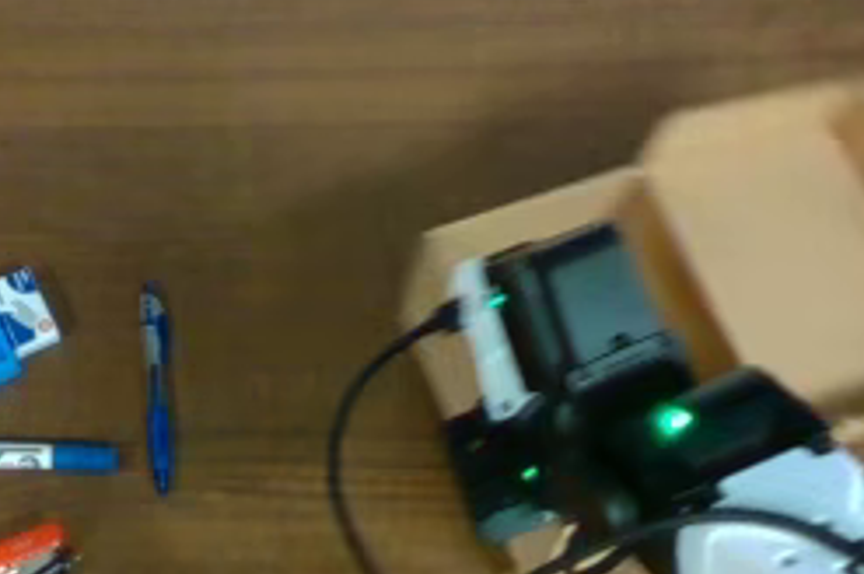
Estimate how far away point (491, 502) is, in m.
0.759
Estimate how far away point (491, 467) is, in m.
0.758
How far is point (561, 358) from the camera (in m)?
0.652
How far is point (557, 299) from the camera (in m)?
0.630
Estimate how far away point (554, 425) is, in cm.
69.5
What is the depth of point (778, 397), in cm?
59.0
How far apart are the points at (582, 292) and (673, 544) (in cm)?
11.3
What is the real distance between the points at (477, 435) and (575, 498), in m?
0.146
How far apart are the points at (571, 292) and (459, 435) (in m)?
0.140
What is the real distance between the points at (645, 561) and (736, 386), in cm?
7.4
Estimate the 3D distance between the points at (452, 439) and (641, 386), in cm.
13.4
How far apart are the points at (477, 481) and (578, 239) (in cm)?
16.0
